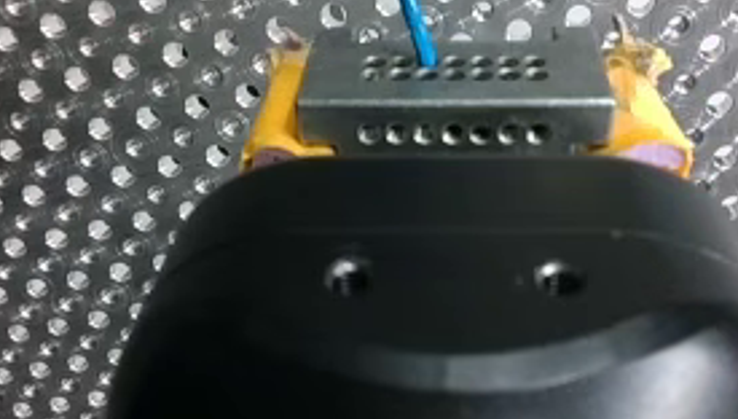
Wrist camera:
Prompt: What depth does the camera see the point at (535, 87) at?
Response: Close to 0.116 metres.

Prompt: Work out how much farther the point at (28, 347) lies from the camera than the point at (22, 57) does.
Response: by 0.067 metres

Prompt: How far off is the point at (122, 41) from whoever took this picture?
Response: I'd say 0.296 metres.

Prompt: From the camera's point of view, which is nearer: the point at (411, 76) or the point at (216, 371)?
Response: The point at (216, 371) is closest.

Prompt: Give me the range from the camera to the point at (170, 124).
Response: I'd estimate 0.308 metres.

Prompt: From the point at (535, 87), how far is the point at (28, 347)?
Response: My estimate is 0.321 metres.

